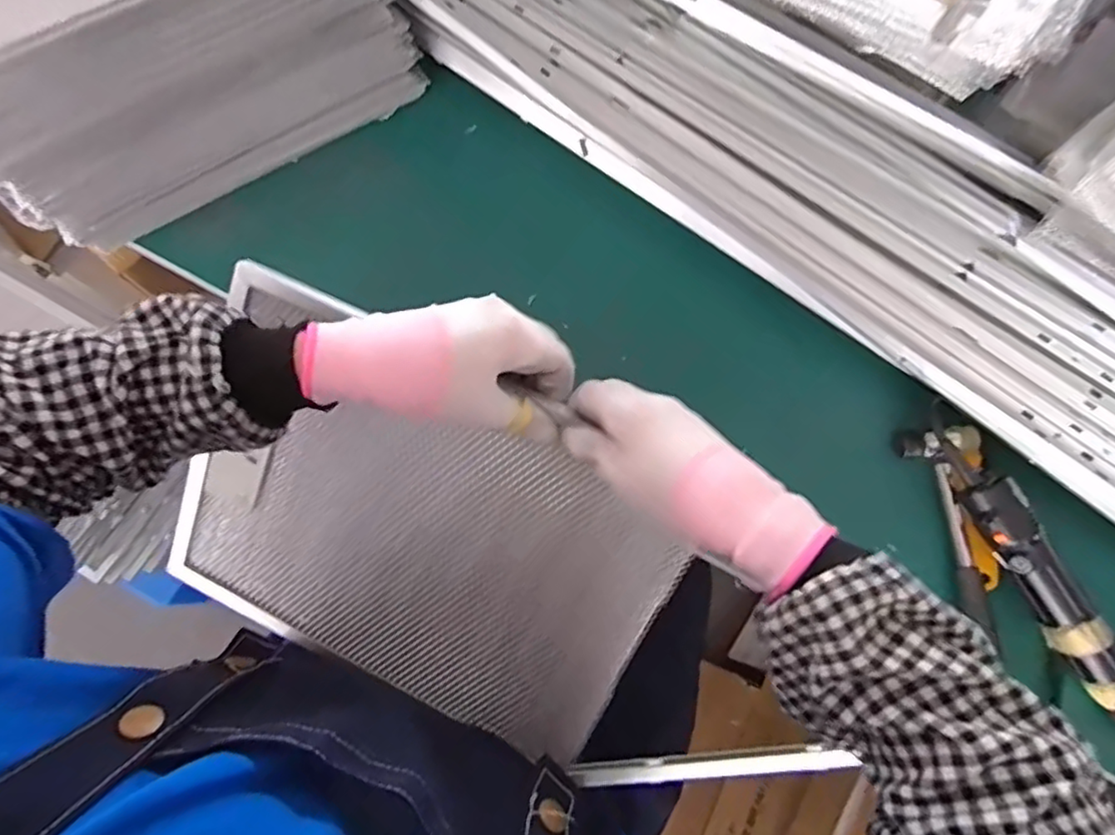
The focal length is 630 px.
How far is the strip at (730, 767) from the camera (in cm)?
44.5
